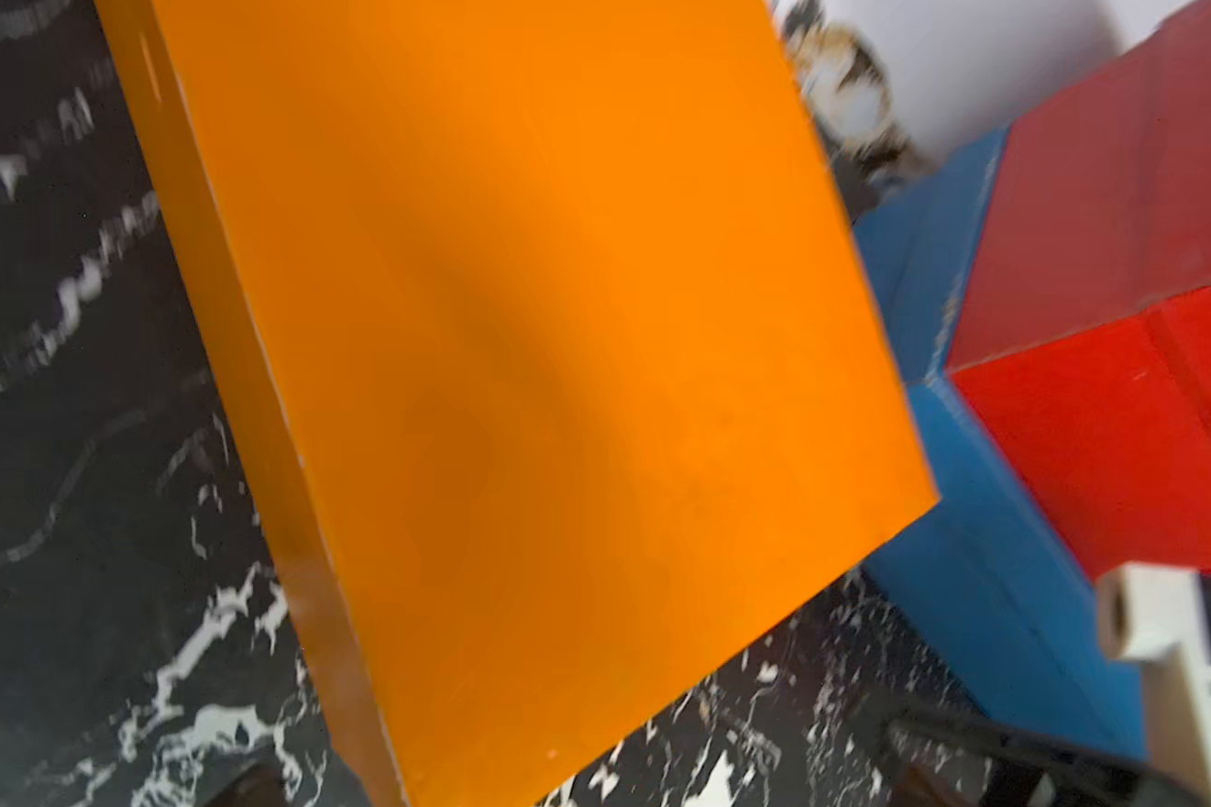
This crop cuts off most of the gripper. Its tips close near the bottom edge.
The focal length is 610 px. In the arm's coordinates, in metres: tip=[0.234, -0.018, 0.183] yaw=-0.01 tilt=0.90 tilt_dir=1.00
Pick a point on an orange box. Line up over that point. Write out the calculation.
Orange box: pixel (565, 394)
Where the gripper would land: (453, 740)
Offset right in the image ≈ 0.029 m
Offset up in the image ≈ 0.085 m
Image right, in the arm's axes = (cos(yaw), sin(yaw)) = (cos(-0.01), sin(-0.01)) = (1.000, -0.010)
Image up, in the arm's axes = (-sin(yaw), cos(yaw)) = (0.010, 1.000)
Move = offset right × image right + offset up × image up = 0.029 × (1.000, -0.010) + 0.085 × (0.010, 1.000) = (0.030, 0.085) m
Target = tip + move = (0.234, -0.018) + (0.030, 0.085) = (0.264, 0.067) m
Distance to move = √(0.030² + 0.085²) = 0.090 m
Lined up to begin with (within 0.02 m)? 0.090 ≥ 0.02, so no
